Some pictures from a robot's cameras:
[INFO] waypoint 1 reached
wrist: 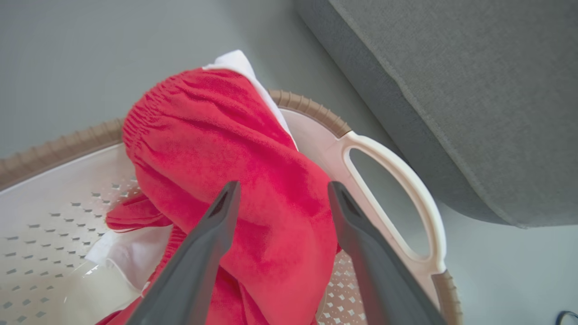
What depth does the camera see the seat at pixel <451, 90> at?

8.8 inches

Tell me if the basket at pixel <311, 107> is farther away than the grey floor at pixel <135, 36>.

No

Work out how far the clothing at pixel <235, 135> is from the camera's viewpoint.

4.6 inches

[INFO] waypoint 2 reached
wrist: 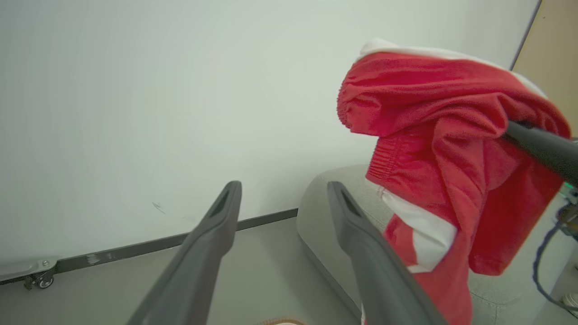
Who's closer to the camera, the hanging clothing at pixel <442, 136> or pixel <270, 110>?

The hanging clothing at pixel <442, 136>

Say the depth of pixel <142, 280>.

25.5 inches

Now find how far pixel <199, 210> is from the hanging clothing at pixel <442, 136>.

30.7 inches

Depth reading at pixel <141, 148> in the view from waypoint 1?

4.5 inches

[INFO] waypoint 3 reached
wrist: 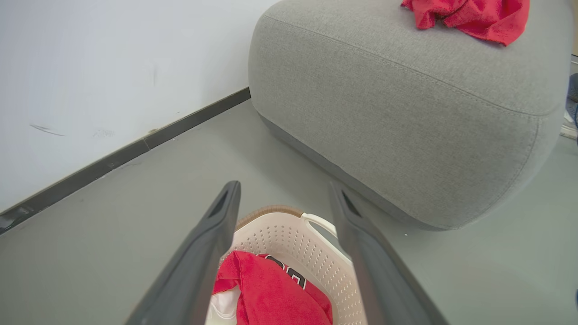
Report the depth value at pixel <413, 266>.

17.8 inches

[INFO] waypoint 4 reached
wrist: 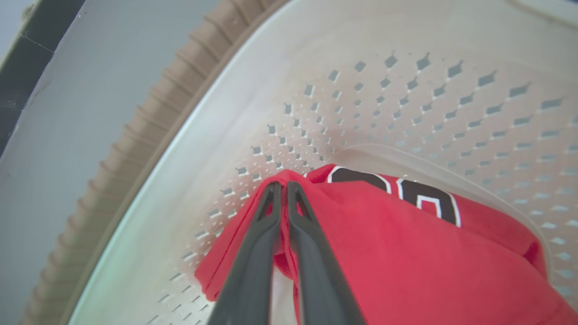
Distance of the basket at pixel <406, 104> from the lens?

4.3 inches

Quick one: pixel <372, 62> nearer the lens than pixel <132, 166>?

No

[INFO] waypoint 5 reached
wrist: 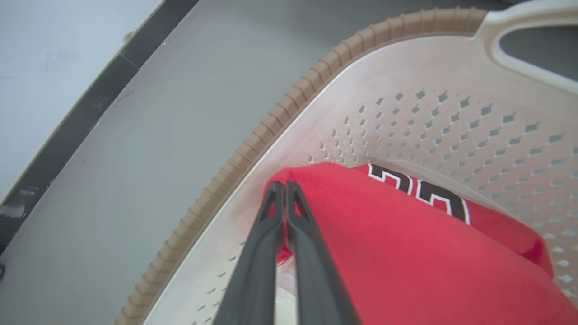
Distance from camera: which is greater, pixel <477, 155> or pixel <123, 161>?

Pixel <123, 161>

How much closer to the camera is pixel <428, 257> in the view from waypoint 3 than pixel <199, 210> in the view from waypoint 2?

12.2 inches

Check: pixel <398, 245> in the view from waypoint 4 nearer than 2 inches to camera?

No

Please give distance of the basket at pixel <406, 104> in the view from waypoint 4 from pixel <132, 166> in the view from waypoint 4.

4.7 inches

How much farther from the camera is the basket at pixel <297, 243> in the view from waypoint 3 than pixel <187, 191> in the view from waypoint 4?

11.7 inches

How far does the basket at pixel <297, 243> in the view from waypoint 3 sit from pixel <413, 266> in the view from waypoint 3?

10.5 inches

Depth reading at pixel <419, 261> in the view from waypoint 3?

18.2 inches

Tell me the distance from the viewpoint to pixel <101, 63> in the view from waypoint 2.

19.6 inches

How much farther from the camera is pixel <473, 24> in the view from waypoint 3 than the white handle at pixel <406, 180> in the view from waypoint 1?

6.1 inches

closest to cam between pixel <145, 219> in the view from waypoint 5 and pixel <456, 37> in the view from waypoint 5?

Pixel <456, 37> in the view from waypoint 5

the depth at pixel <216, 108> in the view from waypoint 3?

29.2 inches

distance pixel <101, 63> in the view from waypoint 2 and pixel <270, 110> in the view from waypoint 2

18.2 inches

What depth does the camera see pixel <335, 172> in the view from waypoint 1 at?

7.1 inches

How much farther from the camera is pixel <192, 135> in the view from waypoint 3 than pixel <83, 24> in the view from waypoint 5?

13.8 inches

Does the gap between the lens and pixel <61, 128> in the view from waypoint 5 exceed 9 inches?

Yes

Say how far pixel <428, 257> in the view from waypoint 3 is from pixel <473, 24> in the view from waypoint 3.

17.2 inches

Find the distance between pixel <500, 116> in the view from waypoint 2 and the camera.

5.1 inches

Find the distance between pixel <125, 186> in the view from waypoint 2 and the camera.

24.8 inches

